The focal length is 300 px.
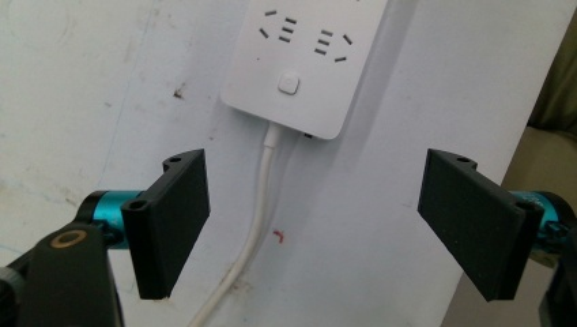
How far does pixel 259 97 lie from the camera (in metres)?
0.200

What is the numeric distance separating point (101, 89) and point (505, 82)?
31.2 cm

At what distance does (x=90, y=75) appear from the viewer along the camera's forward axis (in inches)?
9.21

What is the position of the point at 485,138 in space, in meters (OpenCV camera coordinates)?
(0.149, -0.019, 0.223)

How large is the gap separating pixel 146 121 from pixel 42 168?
9.7 cm

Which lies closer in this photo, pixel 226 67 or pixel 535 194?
pixel 535 194

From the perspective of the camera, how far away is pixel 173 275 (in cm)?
7.9

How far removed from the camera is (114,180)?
9.43 inches

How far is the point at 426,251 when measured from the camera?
0.231 metres

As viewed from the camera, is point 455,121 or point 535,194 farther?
point 455,121

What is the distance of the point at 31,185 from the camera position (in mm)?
243

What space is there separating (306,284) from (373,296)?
5.4 cm

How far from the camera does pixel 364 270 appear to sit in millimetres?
235

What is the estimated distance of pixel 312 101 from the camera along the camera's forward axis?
199 mm

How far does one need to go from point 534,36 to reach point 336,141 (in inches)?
6.42

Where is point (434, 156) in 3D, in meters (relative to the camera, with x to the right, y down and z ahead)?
(0.052, -0.003, 0.105)
